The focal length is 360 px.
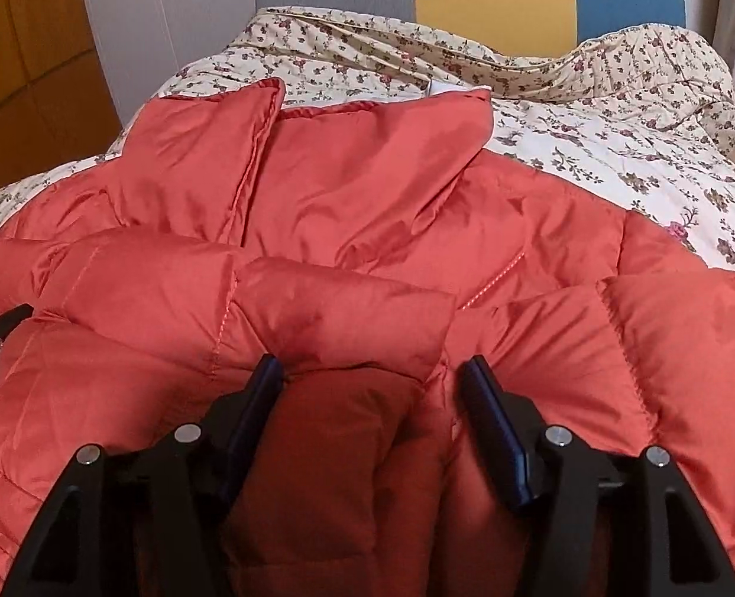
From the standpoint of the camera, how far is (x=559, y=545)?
0.147 ft

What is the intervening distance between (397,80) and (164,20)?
3.254 feet

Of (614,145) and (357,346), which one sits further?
(614,145)

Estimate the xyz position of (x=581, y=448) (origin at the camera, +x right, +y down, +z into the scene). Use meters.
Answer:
(0.048, 0.035, 0.067)

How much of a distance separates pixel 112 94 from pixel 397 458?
1779 mm

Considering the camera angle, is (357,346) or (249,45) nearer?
(357,346)

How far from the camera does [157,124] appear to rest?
17.0cm

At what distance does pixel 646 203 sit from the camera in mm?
183

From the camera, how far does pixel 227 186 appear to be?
0.431 feet

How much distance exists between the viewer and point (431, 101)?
6.43 inches

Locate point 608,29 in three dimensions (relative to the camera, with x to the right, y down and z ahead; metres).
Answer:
(0.557, -0.609, 0.518)

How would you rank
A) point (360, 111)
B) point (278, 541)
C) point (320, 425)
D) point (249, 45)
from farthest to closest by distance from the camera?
point (249, 45) → point (360, 111) → point (320, 425) → point (278, 541)

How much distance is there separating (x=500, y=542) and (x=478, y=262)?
0.094 meters

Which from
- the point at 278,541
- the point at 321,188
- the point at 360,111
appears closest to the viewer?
the point at 278,541

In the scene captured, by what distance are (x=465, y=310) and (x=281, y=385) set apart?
6.4 centimetres

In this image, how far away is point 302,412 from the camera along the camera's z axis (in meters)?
0.097

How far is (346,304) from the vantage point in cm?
11.7

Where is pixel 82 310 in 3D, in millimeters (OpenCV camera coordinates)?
(-107, 6, 106)

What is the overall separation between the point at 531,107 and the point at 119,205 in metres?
0.510

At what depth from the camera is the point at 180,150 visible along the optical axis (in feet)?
0.471

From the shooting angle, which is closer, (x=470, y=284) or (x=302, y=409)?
(x=302, y=409)

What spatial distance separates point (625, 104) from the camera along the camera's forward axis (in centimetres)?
58.2
